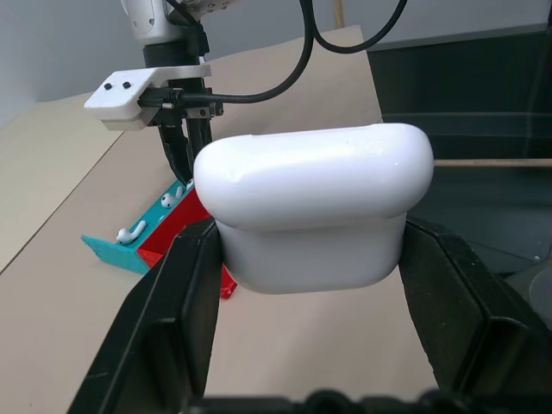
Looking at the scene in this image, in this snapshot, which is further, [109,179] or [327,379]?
[109,179]

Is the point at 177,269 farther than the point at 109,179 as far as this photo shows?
No

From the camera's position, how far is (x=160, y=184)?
1.250 feet

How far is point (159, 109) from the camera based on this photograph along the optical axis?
26.3 cm

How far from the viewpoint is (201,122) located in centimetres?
29.9

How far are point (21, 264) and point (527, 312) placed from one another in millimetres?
406

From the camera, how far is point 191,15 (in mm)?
284

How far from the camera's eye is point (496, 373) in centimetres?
6.3

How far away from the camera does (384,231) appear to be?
0.084m

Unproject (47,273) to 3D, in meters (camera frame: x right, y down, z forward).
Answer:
(-0.212, 0.061, 0.312)

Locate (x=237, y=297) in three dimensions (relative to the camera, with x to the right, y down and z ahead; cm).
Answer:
(-2.7, 6.1, 23.5)

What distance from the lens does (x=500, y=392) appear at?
62 mm

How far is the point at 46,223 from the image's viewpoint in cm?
38.2

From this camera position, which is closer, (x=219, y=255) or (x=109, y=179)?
(x=219, y=255)

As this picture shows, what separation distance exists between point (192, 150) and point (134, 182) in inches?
4.90

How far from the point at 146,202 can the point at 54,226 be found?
110mm

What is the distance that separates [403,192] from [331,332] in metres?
0.147

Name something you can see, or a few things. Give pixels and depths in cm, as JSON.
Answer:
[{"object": "case", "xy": [311, 207], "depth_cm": 7.3}]
